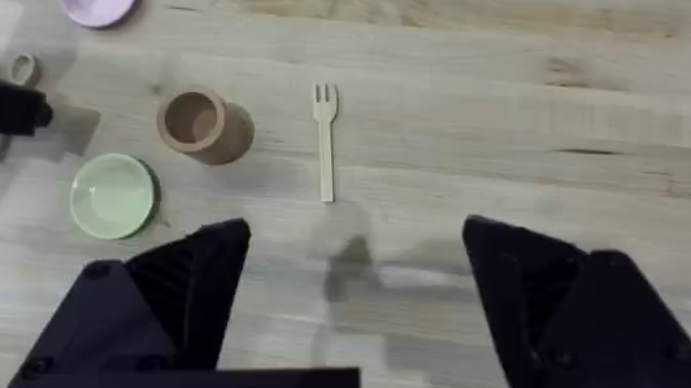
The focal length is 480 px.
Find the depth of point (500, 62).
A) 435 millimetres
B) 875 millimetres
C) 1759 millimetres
A
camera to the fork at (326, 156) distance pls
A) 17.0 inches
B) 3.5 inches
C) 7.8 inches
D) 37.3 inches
A
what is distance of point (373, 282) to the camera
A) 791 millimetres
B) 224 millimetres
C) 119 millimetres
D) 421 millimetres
D
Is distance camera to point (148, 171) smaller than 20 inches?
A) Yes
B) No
A
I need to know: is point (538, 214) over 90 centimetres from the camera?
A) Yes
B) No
B
